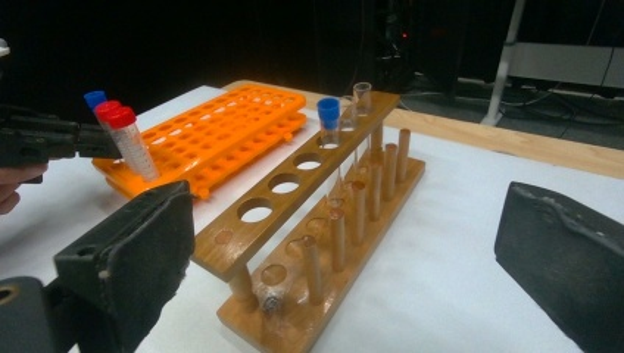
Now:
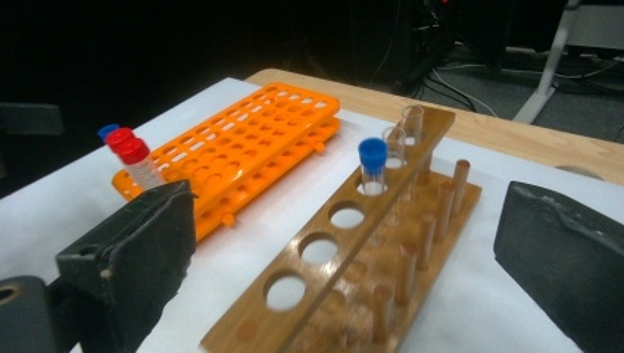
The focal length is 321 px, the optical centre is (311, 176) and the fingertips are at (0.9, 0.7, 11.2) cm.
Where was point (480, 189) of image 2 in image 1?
[424, 163]
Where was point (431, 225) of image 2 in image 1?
[378, 173]
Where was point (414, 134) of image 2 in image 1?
[365, 111]
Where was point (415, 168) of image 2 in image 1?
[365, 131]
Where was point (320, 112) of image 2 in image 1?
[287, 106]
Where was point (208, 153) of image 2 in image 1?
[185, 138]
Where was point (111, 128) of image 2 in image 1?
[98, 98]
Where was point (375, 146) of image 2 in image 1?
[330, 102]
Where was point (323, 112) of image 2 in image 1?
[290, 106]
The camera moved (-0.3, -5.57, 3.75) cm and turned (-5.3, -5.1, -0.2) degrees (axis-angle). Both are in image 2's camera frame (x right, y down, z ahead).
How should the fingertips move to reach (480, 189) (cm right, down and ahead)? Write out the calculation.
Same point in image 1: (424, 163)
Lens distortion: small
With the camera's turn undone = (424, 163) rotated by (5.3, 5.1, 0.2) degrees = (458, 132)
Shift in y = 132 - 189 = -57 px
Pixels from centre = 132 - 176 = -44 px
Depth = (focal length · move down - pixels from centre · move ahead) / shift = (321 · (-5.57) - (-44) · 3.75) / (-57) = (-1787.97 - (-165)) / (-57) = -1622.97 / (-57) = 28.5 cm
Right of the camera ≈ 15.2 cm
Down from the camera ≈ 1.2 cm
From the fingertips = (right, down, depth) - fingertips = (15.2, 1.2, 28.5) - (0.9, 0.7, 11.2) = (14.3, 0.5, 17.3) cm
Would the fingertips close on that exact spot? no
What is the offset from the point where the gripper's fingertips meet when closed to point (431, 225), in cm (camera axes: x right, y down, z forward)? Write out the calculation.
Same point in image 1: (378, 173)
Lens distortion: small
With the camera's turn undone = (378, 173) rotated by (5.3, 5.1, 0.2) degrees = (409, 143)
Shift in y = 143 - 225 = -82 px
Pixels from centre = 143 - 176 = -33 px
Depth = (focal length · move down - pixels from centre · move ahead) / shift = (321 · (-5.57) - (-33) · 3.75) / (-82) = (-1787.97 - (-123.75)) / (-82) = -1664.22 / (-82) = 20.3 cm
Right of the camera = (x - centre x) · depth / focal length = (431 - 311) · 20.3 / 321 = 7.6 cm
Down from the camera = (y - centre y) · depth / focal length = (225 - 176) · 20.3 / 321 = 3.1 cm
From the fingertips = (right, down, depth) - fingertips = (7.6, 3.1, 20.3) - (0.9, 0.7, 11.2) = (6.7, 2.4, 9.1) cm
Would the fingertips close on that exact spot? no
